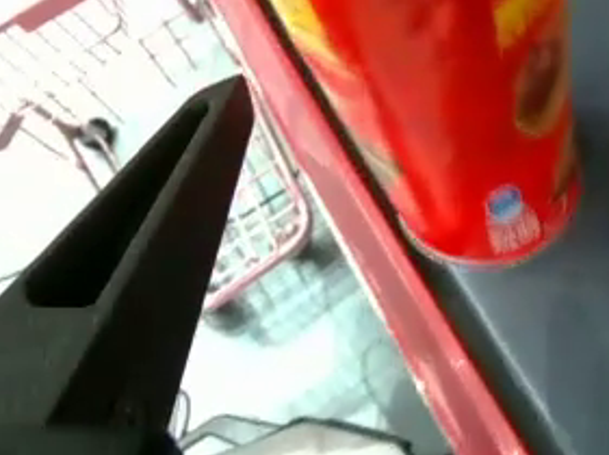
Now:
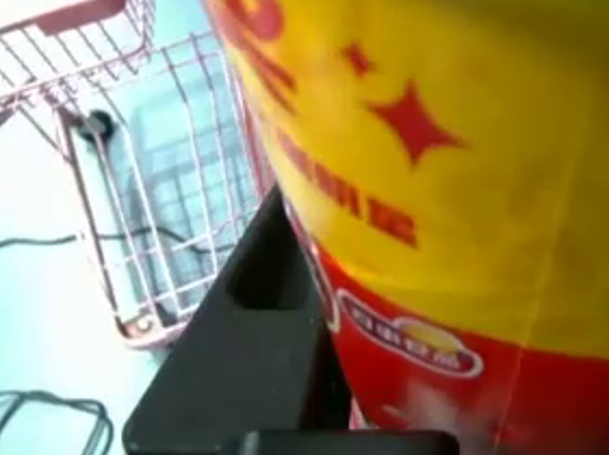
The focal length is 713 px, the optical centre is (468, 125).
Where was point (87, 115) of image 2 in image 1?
[86, 124]
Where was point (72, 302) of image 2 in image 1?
hidden
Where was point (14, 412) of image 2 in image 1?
hidden
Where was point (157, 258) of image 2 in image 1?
hidden
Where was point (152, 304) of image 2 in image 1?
hidden
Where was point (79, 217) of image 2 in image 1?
hidden
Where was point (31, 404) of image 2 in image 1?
hidden
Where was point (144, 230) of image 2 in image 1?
hidden
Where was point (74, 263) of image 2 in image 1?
hidden
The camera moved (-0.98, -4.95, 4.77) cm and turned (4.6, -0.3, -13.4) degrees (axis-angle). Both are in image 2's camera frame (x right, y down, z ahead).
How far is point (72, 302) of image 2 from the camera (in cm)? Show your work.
In image 1: hidden, so can't triangulate
Estimated depth ≈ 121.2 cm
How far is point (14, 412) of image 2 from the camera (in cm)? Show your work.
In image 1: hidden, so can't triangulate
Estimated depth ≈ 111.8 cm
